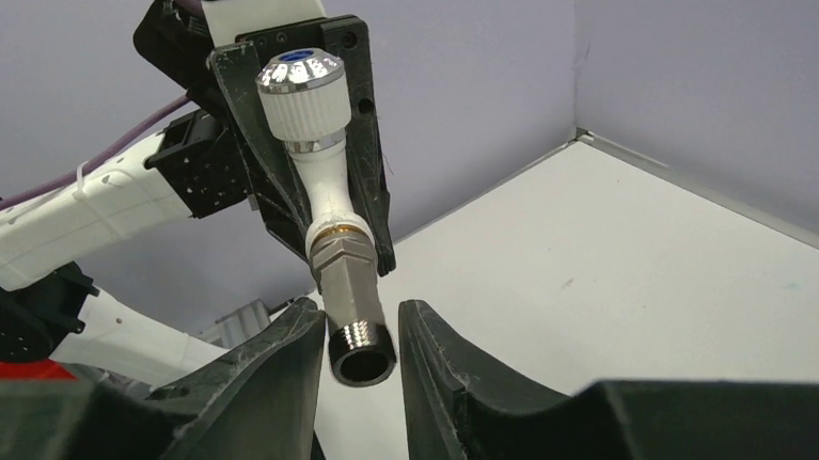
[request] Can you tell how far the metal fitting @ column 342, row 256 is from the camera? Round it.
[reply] ~17 cm.
